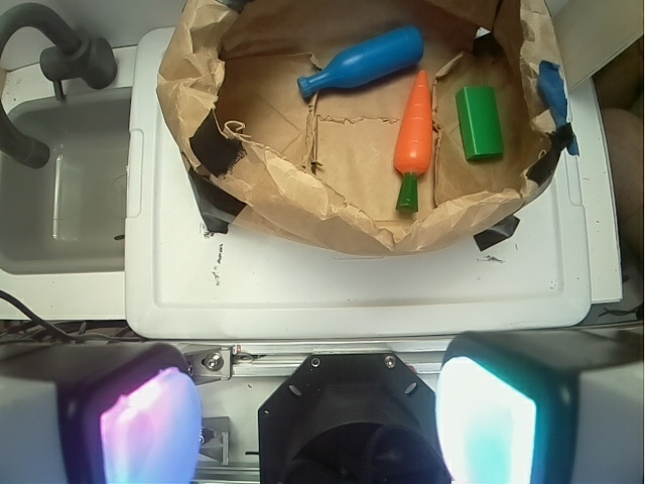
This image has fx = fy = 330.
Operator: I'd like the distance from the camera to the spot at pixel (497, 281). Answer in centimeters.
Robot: Around 27.8 centimeters.
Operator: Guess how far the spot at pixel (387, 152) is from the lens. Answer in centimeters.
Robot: Around 28.9 centimeters.
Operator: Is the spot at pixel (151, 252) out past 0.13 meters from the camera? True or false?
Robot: True.
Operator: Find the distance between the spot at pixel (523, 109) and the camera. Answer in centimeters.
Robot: Around 27.1 centimeters.
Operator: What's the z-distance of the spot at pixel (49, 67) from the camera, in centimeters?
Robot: Around 30.4 centimeters.
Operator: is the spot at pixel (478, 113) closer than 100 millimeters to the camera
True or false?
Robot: False.
